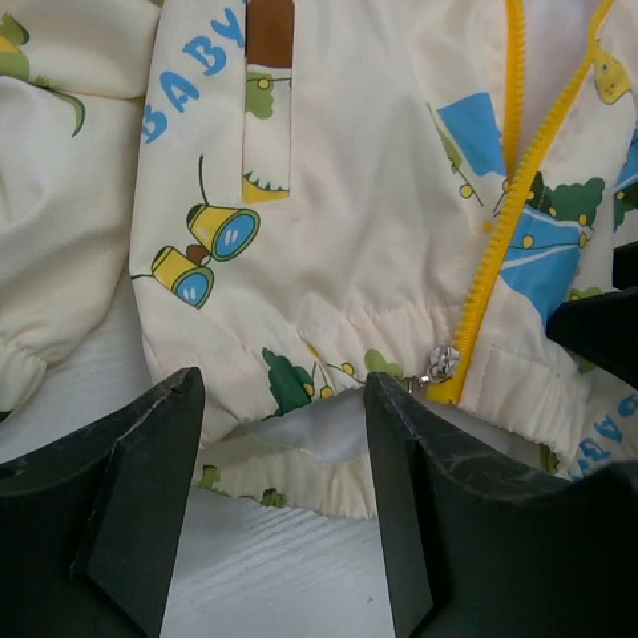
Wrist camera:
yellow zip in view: True.
